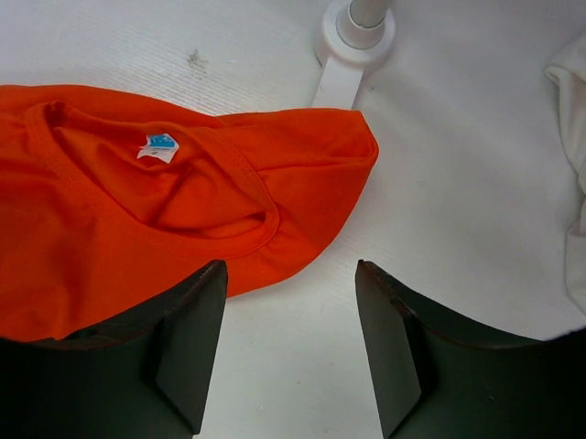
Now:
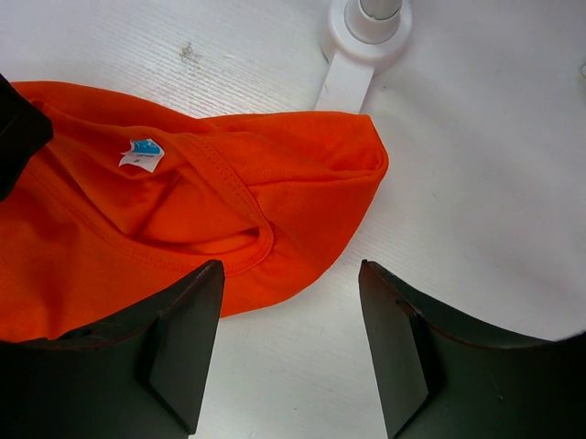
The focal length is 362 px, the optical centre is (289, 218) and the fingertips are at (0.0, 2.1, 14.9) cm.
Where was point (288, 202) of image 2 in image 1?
[293, 185]
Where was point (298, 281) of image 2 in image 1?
[300, 259]
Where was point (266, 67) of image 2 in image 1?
[266, 71]
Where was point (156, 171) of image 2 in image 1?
[172, 162]
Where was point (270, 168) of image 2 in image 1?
[277, 155]
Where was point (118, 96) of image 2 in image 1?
[134, 97]
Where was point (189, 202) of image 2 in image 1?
[201, 190]
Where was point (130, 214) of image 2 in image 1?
[146, 203]
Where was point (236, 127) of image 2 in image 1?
[243, 123]
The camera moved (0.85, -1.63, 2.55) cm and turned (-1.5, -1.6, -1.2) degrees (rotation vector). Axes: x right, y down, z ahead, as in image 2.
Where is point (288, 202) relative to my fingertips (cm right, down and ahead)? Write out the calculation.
Same point in image 1: (293, 185)
Lens distortion: small
Corrected for the turn = (293, 185) rotated by (1.5, 1.6, 1.2) degrees = (304, 176)
Shift in y = 176 - 202 = -26 px
Pixels from centre = 176 - 218 = -42 px
Depth = (focal length * move down - pixels from centre * move ahead) / shift = (362 * (-1.63) - (-42) * 2.55) / (-26) = (-590.06 - (-107.1)) / (-26) = -482.96 / (-26) = 18.6 cm
Right of the camera = (x - centre x) * depth / focal length = (288 - 289) * 18.6 / 362 = -0.1 cm
Down from the camera = (y - centre y) * depth / focal length = (202 - 218) * 18.6 / 362 = -0.8 cm
From the fingertips = (right, down, depth) - fingertips = (-0.1, -0.8, 18.6) - (0.0, 2.1, 14.9) = (-0.1, -2.9, 3.7) cm
Between the fingers? no
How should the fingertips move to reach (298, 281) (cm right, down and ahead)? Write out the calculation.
Same point in image 1: (300, 259)
Lens distortion: small
Corrected for the turn = (300, 259) rotated by (1.5, 1.6, 1.2) degrees = (309, 250)
Shift in y = 250 - 281 = -31 px
Pixels from centre = 250 - 218 = 32 px
Depth = (focal length * move down - pixels from centre * move ahead) / shift = (362 * (-1.63) - 32 * 2.55) / (-31) = (-590.06 - 81.6) / (-31) = -671.66 / (-31) = 21.7 cm
Right of the camera = (x - centre x) * depth / focal length = (298 - 289) * 21.7 / 362 = 0.5 cm
Down from the camera = (y - centre y) * depth / focal length = (281 - 218) * 21.7 / 362 = 3.8 cm
From the fingertips = (right, down, depth) - fingertips = (0.5, 3.8, 21.7) - (0.0, 2.1, 14.9) = (0.5, 1.7, 6.8) cm
Between the fingers? no
